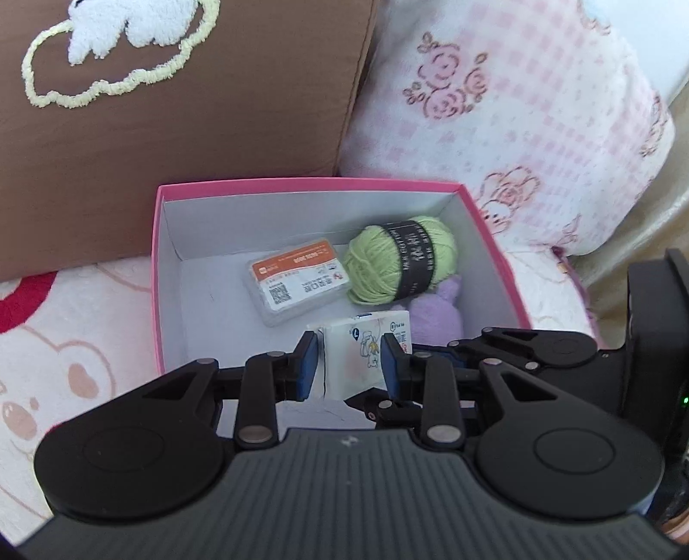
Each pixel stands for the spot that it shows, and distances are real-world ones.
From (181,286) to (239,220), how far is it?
0.089 meters

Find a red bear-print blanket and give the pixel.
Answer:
(64, 327)

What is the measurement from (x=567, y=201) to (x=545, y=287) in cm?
14.1

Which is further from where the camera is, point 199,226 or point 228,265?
point 228,265

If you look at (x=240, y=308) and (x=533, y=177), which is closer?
(x=240, y=308)

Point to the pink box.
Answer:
(157,275)

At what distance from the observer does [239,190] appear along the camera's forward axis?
23.0 cm

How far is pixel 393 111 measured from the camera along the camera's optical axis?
0.852 feet

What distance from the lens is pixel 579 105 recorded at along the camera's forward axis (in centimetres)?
26.4

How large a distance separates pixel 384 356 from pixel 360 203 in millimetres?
183

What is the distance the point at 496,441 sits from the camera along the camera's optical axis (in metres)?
0.053

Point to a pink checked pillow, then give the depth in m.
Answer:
(508, 94), 0.246 m

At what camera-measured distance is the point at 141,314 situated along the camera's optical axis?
0.815 ft

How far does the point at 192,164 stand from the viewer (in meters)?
0.205

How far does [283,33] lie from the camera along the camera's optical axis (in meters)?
0.166

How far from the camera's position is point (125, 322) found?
23.8 centimetres

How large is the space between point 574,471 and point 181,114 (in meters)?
0.247

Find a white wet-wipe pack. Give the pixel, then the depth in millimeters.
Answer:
[366,357], 159 millimeters

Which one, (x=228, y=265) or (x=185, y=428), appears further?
(x=228, y=265)

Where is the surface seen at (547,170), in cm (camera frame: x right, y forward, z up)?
(25.3, 33.6, 12.0)

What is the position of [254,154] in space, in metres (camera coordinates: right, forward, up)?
(-0.070, 0.224, 0.083)
